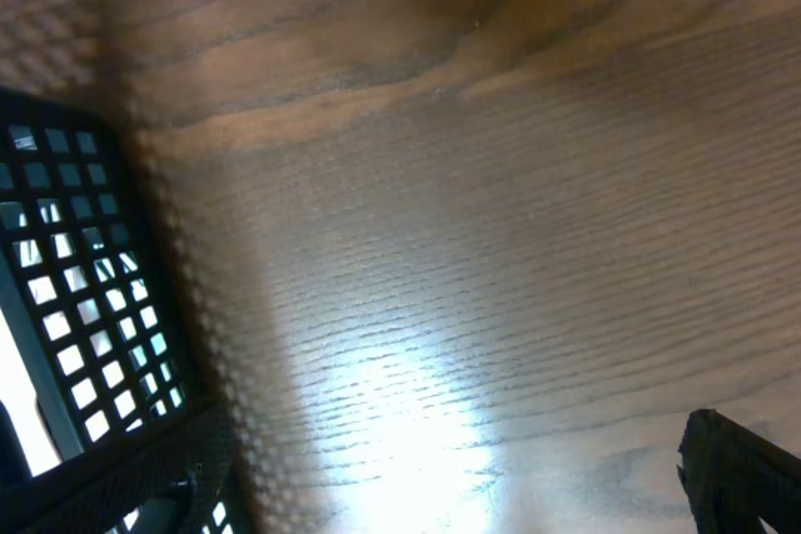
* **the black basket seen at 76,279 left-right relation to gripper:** left
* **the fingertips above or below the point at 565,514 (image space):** above
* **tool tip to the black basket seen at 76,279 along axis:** 75 mm
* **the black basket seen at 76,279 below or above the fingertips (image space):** above
